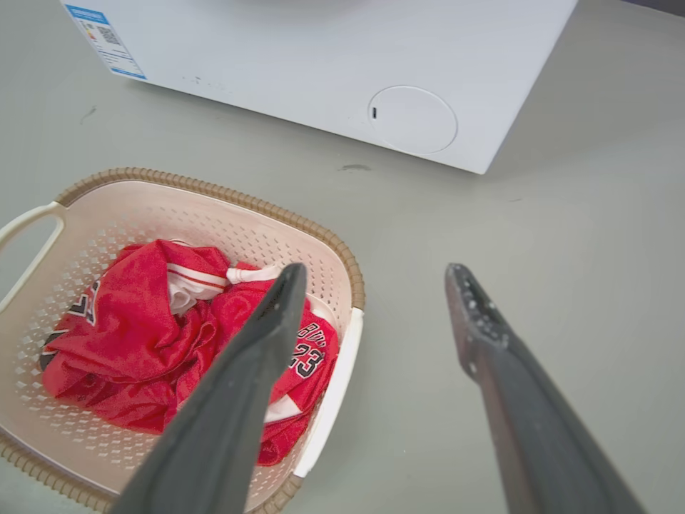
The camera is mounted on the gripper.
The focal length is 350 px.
- Tell me how far into the scene the surface at (x=86, y=105) sits, measured from the camera. Roughly is fine. Tell me briefly.
- Depth: 60 centimeters.
- How far is the basket near (x=122, y=208) from me, looking through this camera? Roughly is fine. Tell me briefly.
- Its depth is about 36 centimeters.
- Find the depth of the surface at (x=404, y=417). Roughly is fine. Tell me briefly.
- About 38 centimeters.
- Of the surface at (x=183, y=228) and the surface at (x=312, y=442), which has the smaller depth? Tell me briefly.
- It's the surface at (x=312, y=442).
- What depth would a depth sensor at the camera report for the surface at (x=550, y=299)? Roughly is fine. Tell me briefly.
- The surface at (x=550, y=299) sits about 43 centimeters away.
